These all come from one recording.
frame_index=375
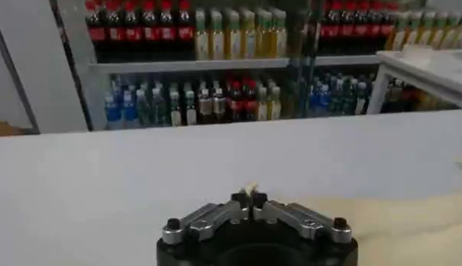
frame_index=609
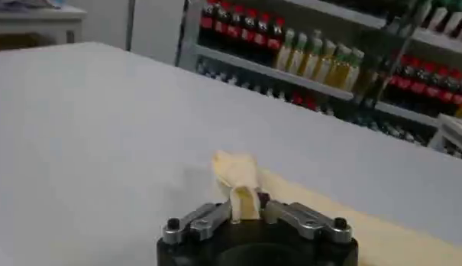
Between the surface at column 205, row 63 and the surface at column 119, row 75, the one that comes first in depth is the surface at column 119, row 75.
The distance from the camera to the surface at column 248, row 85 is 58.0 inches.
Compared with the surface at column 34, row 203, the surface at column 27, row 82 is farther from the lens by 6.6 inches.
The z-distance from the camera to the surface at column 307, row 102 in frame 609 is 54.8 inches.
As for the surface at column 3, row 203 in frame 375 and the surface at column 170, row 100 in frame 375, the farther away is the surface at column 170, row 100 in frame 375.
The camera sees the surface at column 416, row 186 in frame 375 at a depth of 12.8 inches.
